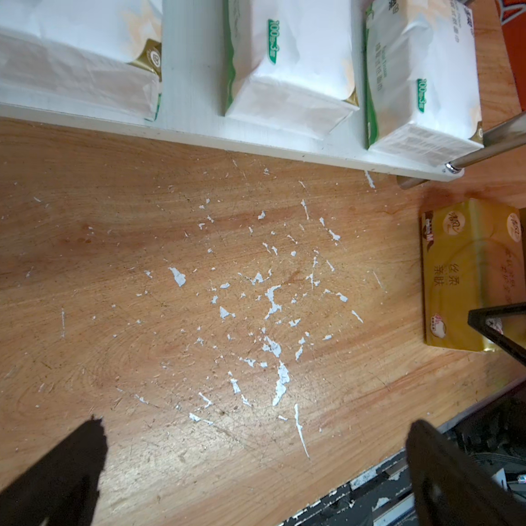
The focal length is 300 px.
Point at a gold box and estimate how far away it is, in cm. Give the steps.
Pixel: (470, 234)
Edges: (471, 199), (477, 350)
Apparent size = sqrt((477 - 471)^2 + (350 - 199)^2) = 151 px
Actual size: about 15.3 cm
Distance from the camera = focal length * actual size / apparent size = 300 * 15.3 / 151 = 30.4 cm
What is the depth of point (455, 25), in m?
0.267
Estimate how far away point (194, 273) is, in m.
0.276
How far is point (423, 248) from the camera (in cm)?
38.3
